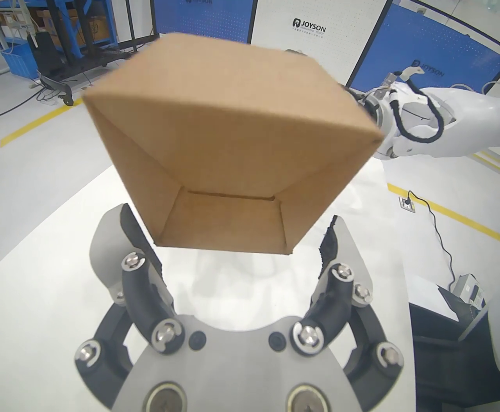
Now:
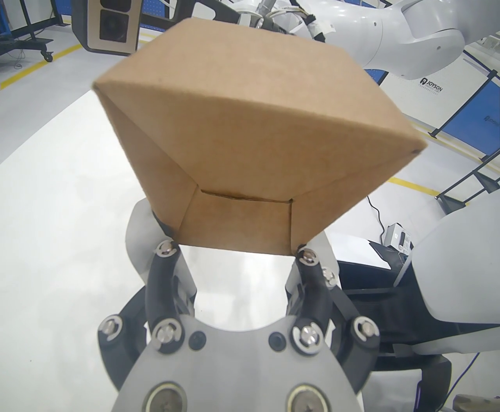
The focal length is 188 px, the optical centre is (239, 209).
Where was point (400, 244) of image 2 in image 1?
[471, 298]
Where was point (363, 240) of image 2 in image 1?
[431, 283]
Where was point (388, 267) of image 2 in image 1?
[456, 318]
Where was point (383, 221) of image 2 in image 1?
[454, 269]
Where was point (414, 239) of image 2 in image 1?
[488, 295]
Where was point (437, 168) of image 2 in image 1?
out of view
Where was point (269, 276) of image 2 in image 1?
hidden
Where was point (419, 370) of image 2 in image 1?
out of view
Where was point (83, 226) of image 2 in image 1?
hidden
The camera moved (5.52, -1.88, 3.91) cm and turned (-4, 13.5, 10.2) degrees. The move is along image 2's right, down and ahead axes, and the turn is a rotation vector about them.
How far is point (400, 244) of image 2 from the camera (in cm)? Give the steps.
In image 1: (471, 298)
Lens distortion: too large to triangulate
Depth ≈ 116.6 cm
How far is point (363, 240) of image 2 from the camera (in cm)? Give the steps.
In image 1: (431, 283)
Lens distortion: too large to triangulate
Depth ≈ 73.7 cm
